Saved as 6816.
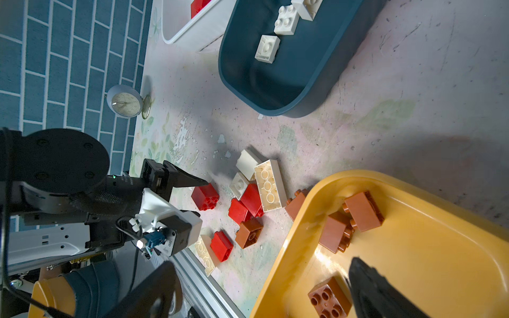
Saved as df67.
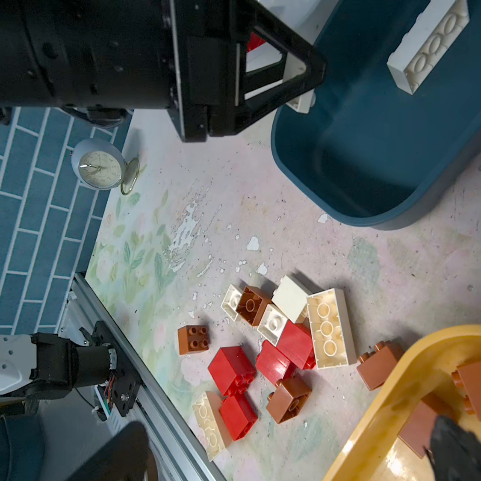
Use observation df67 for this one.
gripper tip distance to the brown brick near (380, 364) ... 14.6 cm
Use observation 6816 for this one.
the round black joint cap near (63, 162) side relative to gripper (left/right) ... Left
